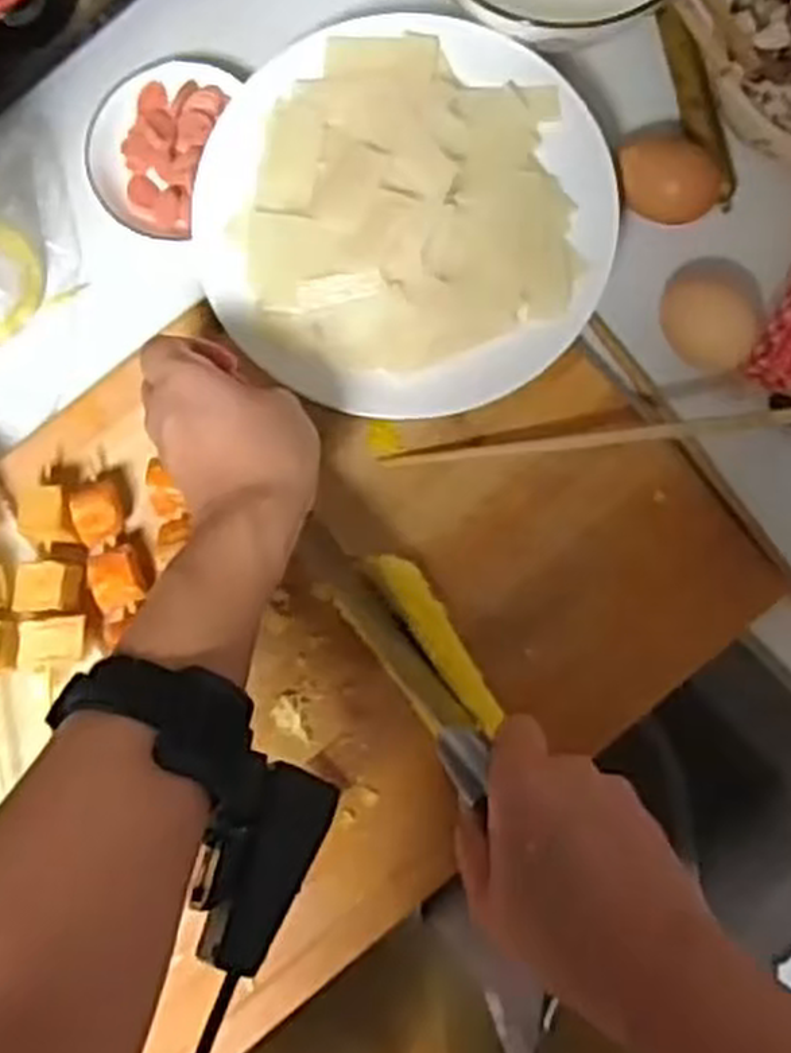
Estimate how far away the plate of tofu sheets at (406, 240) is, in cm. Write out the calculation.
Edges: (191, 216), (622, 216)
Physical size ≈ 21.8 cm
Apparent size = 622 - 191 = 431 px
Focal length ≈ 1070 px
Depth = focal length × physical size / apparent size = 1070 × 21.8 / 431 = 54.1 cm
